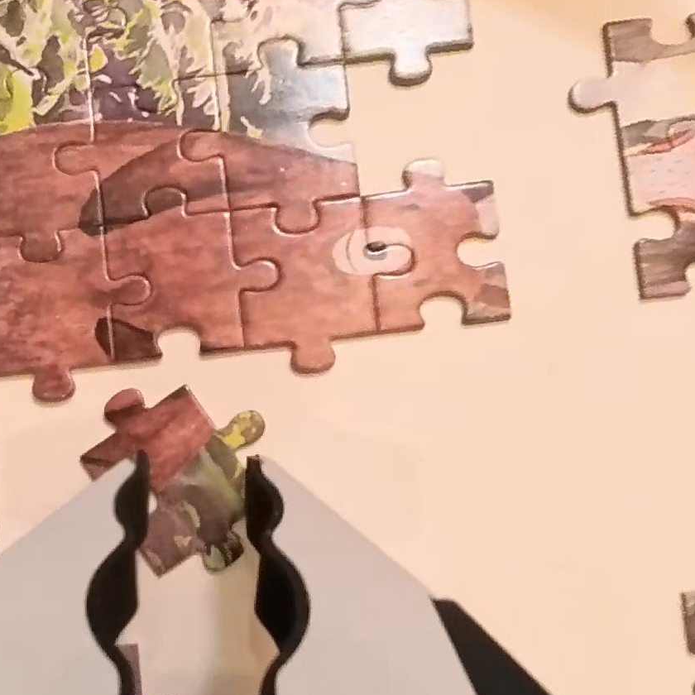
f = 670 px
Input: If you measured straight from the spot at (115, 478) to the spot at (464, 77) with a ruler, what would you get? Roughly is fine.
Output: 13 cm
Input: Tell me how far it is between the spot at (26, 550) and the spot at (114, 186). Roughly is fine.
Output: 11 cm
Input: what is distance of the spot at (26, 550) to the camera
Roughly is fine.
Output: 9 cm
